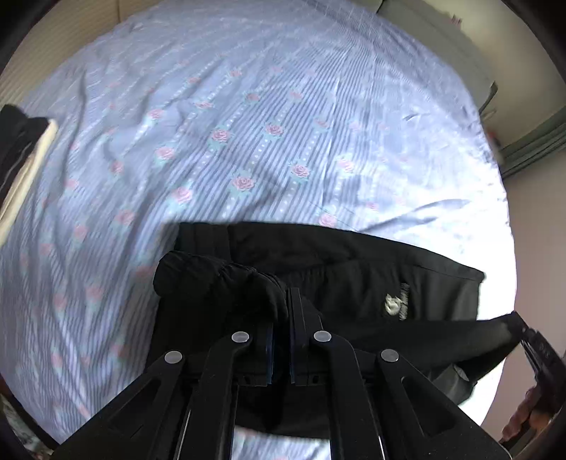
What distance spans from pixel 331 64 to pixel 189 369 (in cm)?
50.5

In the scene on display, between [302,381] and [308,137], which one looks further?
[308,137]

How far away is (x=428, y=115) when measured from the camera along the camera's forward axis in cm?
39.7

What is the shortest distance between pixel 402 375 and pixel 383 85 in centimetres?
54.7

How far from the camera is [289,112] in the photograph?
10.15 inches

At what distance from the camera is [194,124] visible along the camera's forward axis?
0.22 meters

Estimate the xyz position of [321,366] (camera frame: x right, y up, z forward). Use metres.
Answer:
(0.014, -0.044, 0.066)

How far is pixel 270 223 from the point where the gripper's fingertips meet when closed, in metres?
0.10

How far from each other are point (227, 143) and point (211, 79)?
137mm

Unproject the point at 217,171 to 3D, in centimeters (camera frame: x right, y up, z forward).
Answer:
(-6.6, 7.2, 21.3)

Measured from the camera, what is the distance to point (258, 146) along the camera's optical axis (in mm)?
233

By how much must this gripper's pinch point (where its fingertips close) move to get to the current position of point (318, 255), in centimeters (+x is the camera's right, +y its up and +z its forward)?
(3.5, 2.1, 6.7)

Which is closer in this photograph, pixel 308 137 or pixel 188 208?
pixel 188 208

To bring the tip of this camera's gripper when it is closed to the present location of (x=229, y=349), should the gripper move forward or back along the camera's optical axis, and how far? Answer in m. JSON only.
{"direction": "back", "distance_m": 0.062}

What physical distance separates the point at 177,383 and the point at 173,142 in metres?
0.24

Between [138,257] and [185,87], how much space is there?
0.786 feet

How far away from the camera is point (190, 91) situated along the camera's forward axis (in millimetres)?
231

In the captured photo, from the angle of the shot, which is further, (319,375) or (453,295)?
(453,295)

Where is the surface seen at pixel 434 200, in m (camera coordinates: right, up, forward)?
(0.269, 0.071, 0.303)

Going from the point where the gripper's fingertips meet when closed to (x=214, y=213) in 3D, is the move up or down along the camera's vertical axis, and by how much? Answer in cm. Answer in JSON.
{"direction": "up", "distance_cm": 6.1}

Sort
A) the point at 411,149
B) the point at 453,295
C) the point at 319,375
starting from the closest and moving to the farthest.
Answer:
the point at 319,375 → the point at 453,295 → the point at 411,149

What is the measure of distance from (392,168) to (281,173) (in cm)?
17.9

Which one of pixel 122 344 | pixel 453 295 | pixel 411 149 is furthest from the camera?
pixel 411 149

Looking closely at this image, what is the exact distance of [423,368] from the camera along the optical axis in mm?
164

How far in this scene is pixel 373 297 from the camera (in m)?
0.20

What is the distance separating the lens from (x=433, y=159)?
13.26 inches

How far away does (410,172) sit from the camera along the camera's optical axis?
0.975 feet
